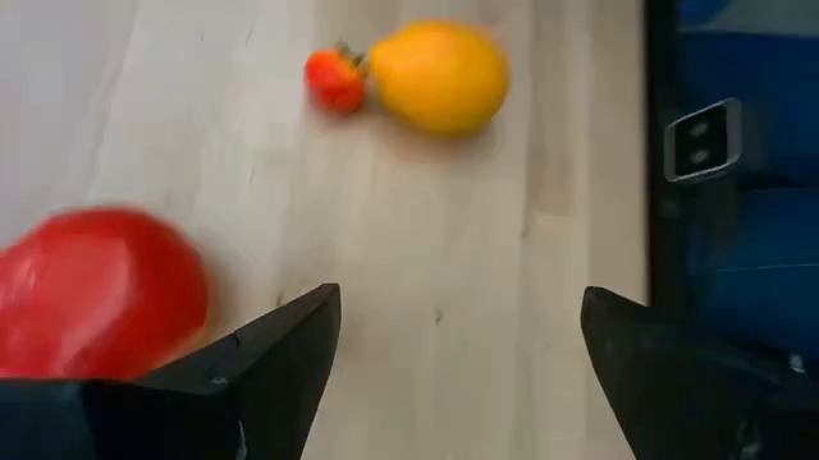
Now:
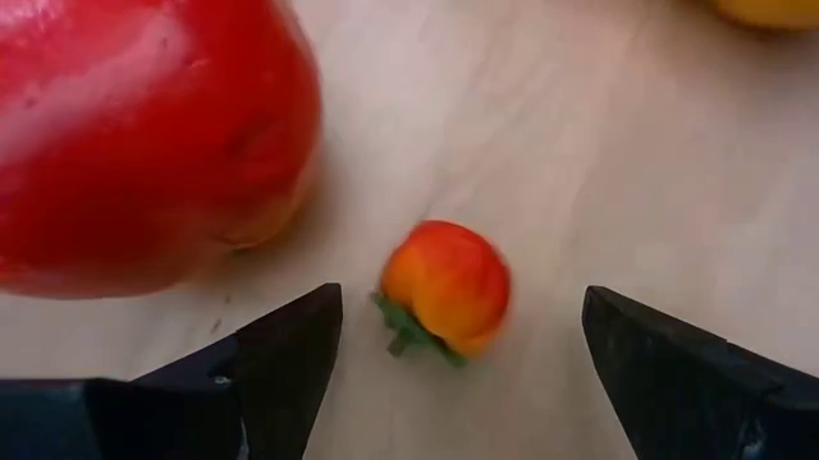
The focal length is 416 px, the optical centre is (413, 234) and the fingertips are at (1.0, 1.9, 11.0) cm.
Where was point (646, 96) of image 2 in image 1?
[392, 184]
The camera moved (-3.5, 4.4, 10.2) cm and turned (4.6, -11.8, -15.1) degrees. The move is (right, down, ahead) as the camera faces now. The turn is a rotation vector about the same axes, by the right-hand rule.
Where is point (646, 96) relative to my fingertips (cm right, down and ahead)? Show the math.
Match in image 1: (392, 184)
Lens distortion: small
With the camera's turn undone = (392, 184) rotated by (-4.6, 11.8, 15.1) degrees = (487, 224)
Shift in x = 487 - 646 = -159 px
Pixels from centre = 487 - 413 = 74 px
Depth = (focal length * move right - pixels from centre * move ahead) / shift = (416 * (-3.5) - 74 * 10.2) / (-159) = (-1456 - 754.8) / (-159) = -2210.8 / (-159) = 13.9 cm
Right of the camera ≈ 7.9 cm
Down from the camera ≈ -4.7 cm
Offset = (right, down, depth) - fingertips = (7.9, -4.7, 13.9) - (1.0, 1.9, 11.0) = (6.9, -6.6, 2.9) cm
Between the fingers? no
